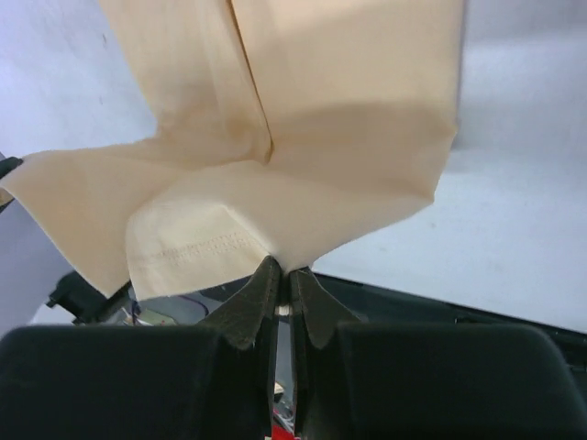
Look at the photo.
Input: Checking: how far is the surface at <411, 38> from the surface at <429, 308>?
Output: 243 mm
Input: nearer the camera? the surface at <429, 308> or the surface at <332, 92>
Output: the surface at <332, 92>
Input: In the actual world, the surface at <127, 102> is how far from the surface at <151, 282>?
Output: 217 mm
Input: Which is at less depth: the surface at <420, 260> or the surface at <151, 282>?
Output: the surface at <151, 282>
Input: In this picture, how far from the camera is the surface at <127, 102>?
Output: 343 mm
Input: Report the depth value at the surface at <411, 38>.
Output: 182 mm
Input: Please report the distance between the lens and the surface at <559, 123>.
Output: 179 mm
Input: Please give distance of the surface at <332, 92> from the surface at <420, 260>.
Output: 158 mm
